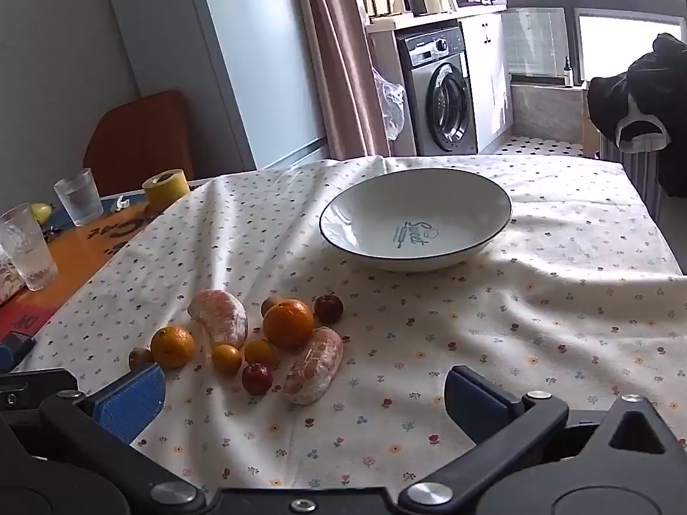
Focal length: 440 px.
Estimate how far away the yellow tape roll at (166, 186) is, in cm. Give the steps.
Actual size ≈ 8.0 cm
Edges: (146, 199), (187, 181)
Size in pixels = √((187 - 146)² + (199 - 181)²) = 45 px
Distance = focal length · actual size / size in pixels = 440 · 8.0 / 45 = 78.2 cm
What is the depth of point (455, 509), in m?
0.05
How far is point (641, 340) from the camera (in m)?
0.26
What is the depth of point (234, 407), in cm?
32.2
